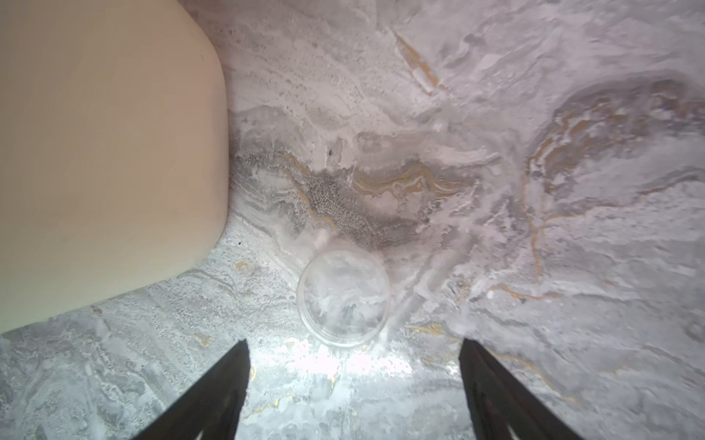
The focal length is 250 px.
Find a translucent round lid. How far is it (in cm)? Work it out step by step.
Location: (344, 297)
Opposite edges: (312, 333), (377, 258)
Span in the image = √((377 - 312)² + (333 - 258)²) = 99 px
Actual span ≈ 7.2 cm
Distance = focal length · actual span / span in the image = 250 · 7.2 / 99 = 18.2 cm
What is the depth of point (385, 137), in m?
0.182
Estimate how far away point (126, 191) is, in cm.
10.7
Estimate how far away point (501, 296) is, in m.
0.170
